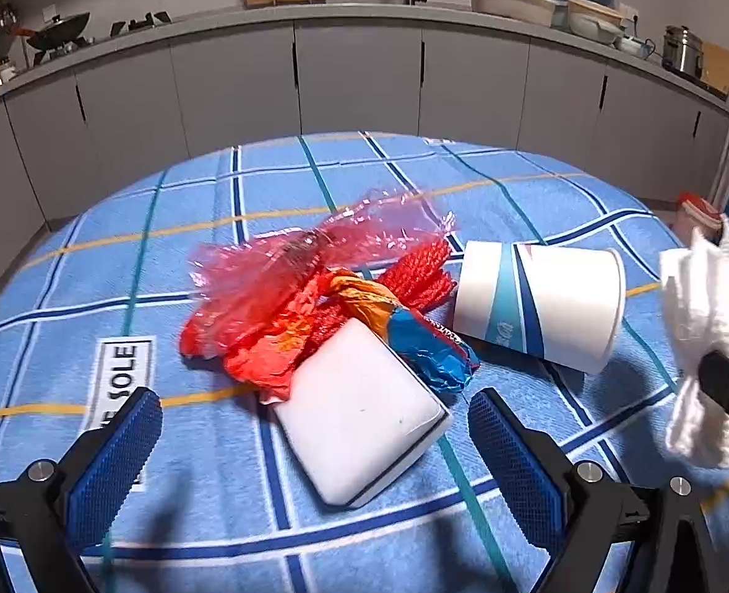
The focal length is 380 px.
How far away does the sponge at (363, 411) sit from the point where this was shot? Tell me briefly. The depth at the sponge at (363, 411) is 13.4 cm.
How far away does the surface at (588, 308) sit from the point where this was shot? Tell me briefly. The depth at the surface at (588, 308) is 16.4 cm.
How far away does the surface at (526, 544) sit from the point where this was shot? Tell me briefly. The depth at the surface at (526, 544) is 12.9 cm.
